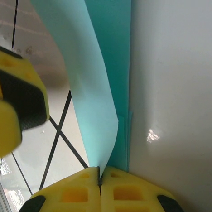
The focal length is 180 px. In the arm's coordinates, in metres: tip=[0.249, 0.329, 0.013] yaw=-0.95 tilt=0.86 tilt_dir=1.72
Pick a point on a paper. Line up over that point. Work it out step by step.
Paper: at (92, 90)
Going straight down, the gripper lands at: (106, 174)
Offset right in the picture ~ -0.004 m
Offset up in the picture ~ 0.045 m
Picture right, in the arm's axes = (cos(yaw), sin(yaw)) = (cos(-0.95), sin(-0.95)) = (0.582, -0.813)
Picture up, in the arm's axes = (-sin(yaw), cos(yaw)) = (0.813, 0.582)
Move = offset right * picture right + offset up * picture up = -0.004 * (0.582, -0.813) + 0.045 * (0.813, 0.582) = (0.034, 0.029) m
Target = tip + move = (0.249, 0.329) + (0.034, 0.029) = (0.283, 0.358) m
Length of the move = sqrt(0.034**2 + 0.029**2) = 0.045 m
Already lined up (within 0.02 m)? 0.045 >= 0.02, so no
